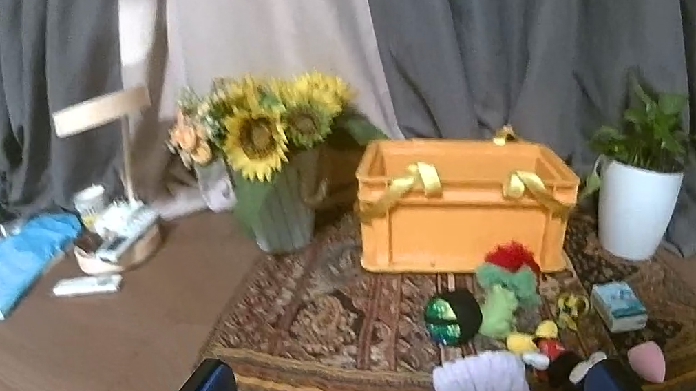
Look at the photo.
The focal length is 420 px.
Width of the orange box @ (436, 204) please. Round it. Around 0.28m across.
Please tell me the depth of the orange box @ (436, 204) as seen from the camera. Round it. Close to 0.54m.
